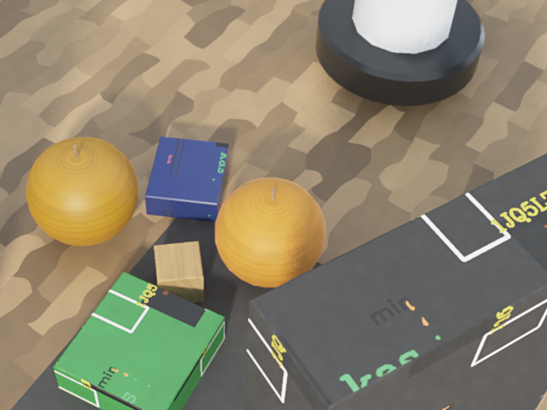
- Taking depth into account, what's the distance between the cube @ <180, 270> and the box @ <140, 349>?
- Approximately 6.3 cm
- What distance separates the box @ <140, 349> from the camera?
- Approximately 56.2 cm
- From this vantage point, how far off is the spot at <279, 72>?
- Approximately 77.3 cm
